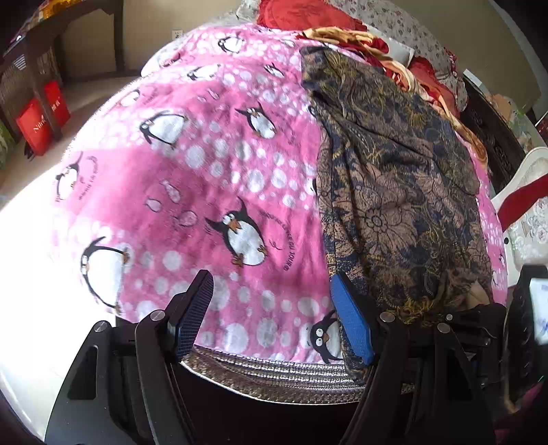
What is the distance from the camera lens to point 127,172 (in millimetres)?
142

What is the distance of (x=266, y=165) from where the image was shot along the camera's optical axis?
20.4cm

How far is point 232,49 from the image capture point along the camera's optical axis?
287 mm

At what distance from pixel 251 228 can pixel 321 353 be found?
120 millimetres

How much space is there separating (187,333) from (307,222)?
0.471 ft

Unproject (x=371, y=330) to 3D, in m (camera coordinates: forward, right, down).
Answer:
(0.067, 0.038, 0.040)

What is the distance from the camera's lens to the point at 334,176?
21.2 cm

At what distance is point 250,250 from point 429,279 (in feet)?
0.709

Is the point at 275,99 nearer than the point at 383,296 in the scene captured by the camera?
No

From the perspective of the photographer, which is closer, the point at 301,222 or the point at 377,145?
the point at 301,222

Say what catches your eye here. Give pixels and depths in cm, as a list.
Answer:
- pink penguin-print blanket (212,178): 17.8 cm
- dark floral garment (404,191): 23.2 cm

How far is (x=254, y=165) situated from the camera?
0.200 meters

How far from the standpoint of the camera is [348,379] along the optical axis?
0.491ft

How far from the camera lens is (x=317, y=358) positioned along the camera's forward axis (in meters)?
0.144

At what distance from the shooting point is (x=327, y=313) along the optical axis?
0.160 meters

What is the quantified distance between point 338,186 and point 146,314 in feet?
0.671

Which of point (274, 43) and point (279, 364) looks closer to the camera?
point (279, 364)

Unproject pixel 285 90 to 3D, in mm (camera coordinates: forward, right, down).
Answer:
(261, 21, -194)
